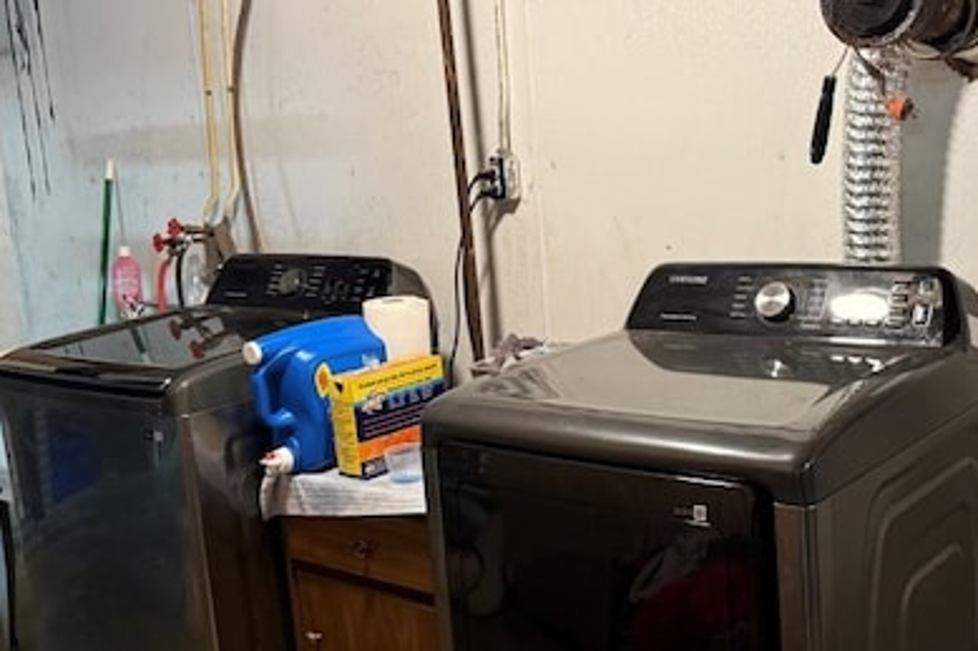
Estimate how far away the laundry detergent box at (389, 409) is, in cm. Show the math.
Edge pixels: (318, 388), (446, 388)
True span ≈ 24.4 cm
Span in the image = 446 - 318 = 128 px
Focal length ≈ 1150 px
Depth = focal length · true span / span in the image = 1150 · 24.4 / 128 = 219.2 cm
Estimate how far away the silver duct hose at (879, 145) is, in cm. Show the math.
Edge pixels: (877, 52), (866, 263)
True span ≈ 35.6 cm
Span in the image = √((877 - 866)² + (263 - 52)²) = 211 px
Depth = focal length · true span / span in the image = 1150 · 35.6 / 211 = 194.0 cm
